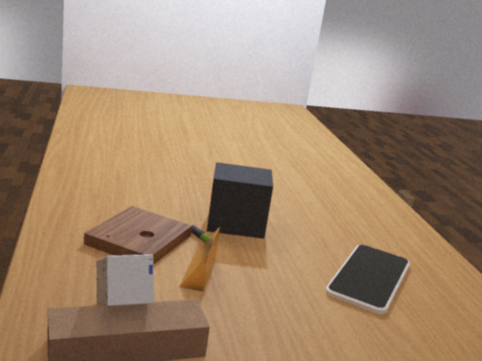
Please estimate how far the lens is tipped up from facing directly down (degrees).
69°.

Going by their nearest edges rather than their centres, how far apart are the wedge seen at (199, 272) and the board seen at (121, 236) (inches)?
1.1 inches.

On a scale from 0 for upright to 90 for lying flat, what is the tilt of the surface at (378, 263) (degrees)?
90°.

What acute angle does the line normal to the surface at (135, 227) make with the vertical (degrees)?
0°.

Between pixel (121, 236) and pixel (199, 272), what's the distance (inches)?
4.7 inches.

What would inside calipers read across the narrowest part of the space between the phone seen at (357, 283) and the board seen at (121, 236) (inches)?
7.3 inches.

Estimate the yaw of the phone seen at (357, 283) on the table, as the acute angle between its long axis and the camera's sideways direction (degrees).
64°.

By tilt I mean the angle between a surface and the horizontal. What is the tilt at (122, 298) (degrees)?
58°.

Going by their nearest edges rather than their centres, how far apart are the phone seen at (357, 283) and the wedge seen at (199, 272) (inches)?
5.2 inches.

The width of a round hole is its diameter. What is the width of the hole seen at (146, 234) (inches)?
0.7 inches.

